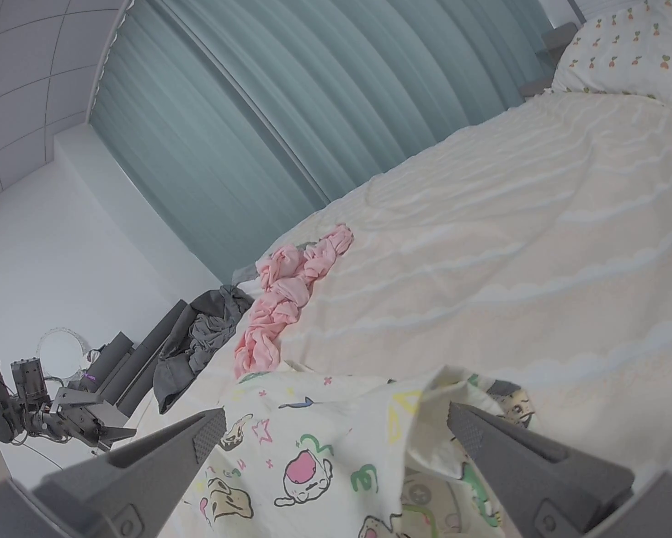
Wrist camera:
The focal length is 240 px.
Question: What's the range from the camera to the spot at pixel (141, 337)?
Answer: 1.77 m

Question: Would you say the spot at pixel (190, 169) lies more than 0.7 m from where the camera is? (yes/no)
Answer: yes

Question: the camera and the spot at pixel (191, 199) less than 1 m apart? (yes/no)
Answer: no

Question: What's the distance to the spot at pixel (486, 178) from the camera position?
Answer: 0.38 m

